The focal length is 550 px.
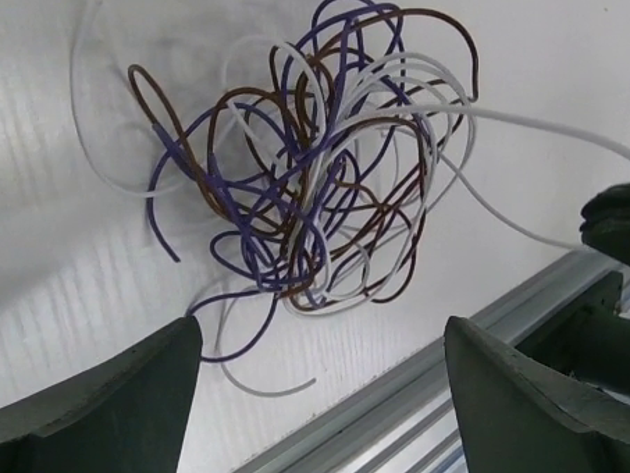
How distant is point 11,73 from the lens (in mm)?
154

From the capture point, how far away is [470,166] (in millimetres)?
319

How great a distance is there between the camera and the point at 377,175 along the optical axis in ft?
0.868

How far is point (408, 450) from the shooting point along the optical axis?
32.9cm

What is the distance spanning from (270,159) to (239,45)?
0.043 meters

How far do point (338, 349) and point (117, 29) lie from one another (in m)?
0.171

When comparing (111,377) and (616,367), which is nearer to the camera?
(111,377)

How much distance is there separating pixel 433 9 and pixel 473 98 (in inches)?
2.09

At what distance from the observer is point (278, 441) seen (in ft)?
0.826

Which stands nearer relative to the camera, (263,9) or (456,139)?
(263,9)

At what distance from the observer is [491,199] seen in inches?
13.53

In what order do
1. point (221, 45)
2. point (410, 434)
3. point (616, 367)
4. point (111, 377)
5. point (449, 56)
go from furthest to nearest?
point (616, 367), point (410, 434), point (449, 56), point (221, 45), point (111, 377)

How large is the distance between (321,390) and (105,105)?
0.165 metres

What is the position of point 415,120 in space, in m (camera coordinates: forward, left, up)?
(0.190, -0.034, 0.040)

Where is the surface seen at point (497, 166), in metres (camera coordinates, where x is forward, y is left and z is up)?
(0.340, -0.111, 0.043)

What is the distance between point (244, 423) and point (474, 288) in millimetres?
184

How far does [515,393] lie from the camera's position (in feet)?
0.307

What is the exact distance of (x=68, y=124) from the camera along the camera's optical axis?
0.166 meters

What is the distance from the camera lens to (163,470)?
0.116 meters

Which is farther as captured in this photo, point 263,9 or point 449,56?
point 449,56

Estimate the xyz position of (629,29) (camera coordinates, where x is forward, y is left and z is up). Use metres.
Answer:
(0.448, -0.256, 0.168)

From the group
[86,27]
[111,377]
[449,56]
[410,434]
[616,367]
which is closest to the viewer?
[111,377]

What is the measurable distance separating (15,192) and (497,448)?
0.477 feet
